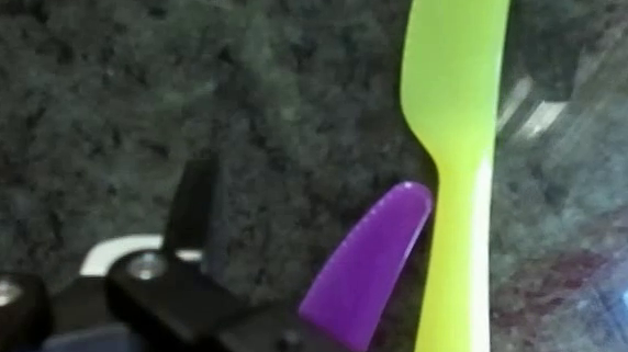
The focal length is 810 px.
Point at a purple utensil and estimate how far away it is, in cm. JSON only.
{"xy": [351, 287], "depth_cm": 21.1}
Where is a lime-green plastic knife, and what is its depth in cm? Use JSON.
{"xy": [449, 90], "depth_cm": 18.9}
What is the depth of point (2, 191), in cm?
20.4
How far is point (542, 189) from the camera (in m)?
0.200
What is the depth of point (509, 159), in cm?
19.8
